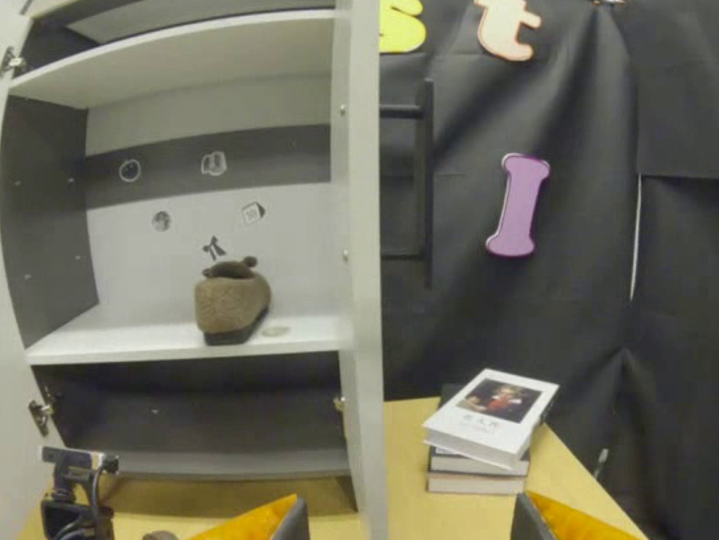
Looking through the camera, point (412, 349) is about 1059 millimetres away.
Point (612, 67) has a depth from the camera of 917 millimetres.
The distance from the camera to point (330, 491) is 590 millimetres.
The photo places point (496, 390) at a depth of 768 millimetres.
